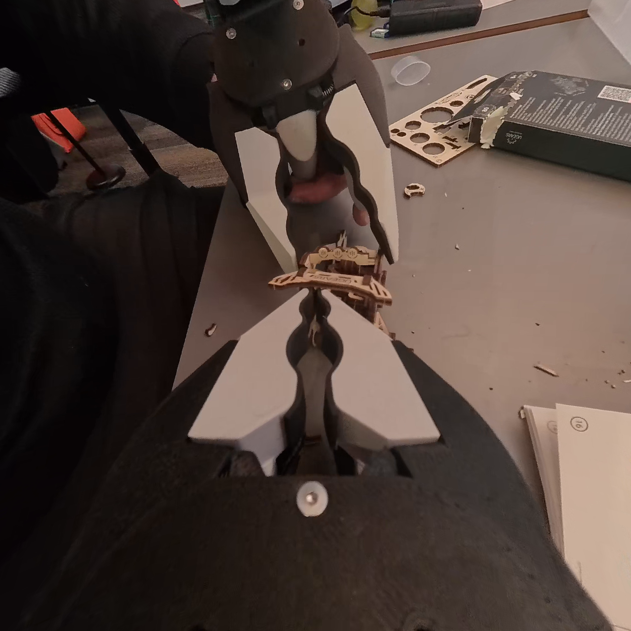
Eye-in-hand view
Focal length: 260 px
Depth estimate for the spot at pixel [394, 237], please.
a: 370 mm
b: 159 mm
c: 243 mm
b
Would you say the spot at pixel [260, 38] lies more than 300 mm from where the camera is?
a: No
b: Yes
a
Give me the direct distance from the spot at pixel [131, 4] to the spot at pixel [460, 134].
a: 308 mm
b: 171 mm
c: 555 mm
a
Is the spot at pixel [342, 339] nearer than 200 mm to the camera or not?
a: Yes
b: No
a
What distance separates the spot at pixel [134, 630] from the camera?
a: 7 mm
b: 12 mm
c: 21 mm
d: 36 mm
d
Which sits closer to the camera, the spot at pixel [557, 454] or the spot at pixel [460, 134], in this frame?
a: the spot at pixel [460, 134]
b: the spot at pixel [557, 454]
b
I'd like the distance from the camera to the spot at pixel [131, 4].
a: 441 mm
b: 100 mm
c: 929 mm
d: 210 mm
d
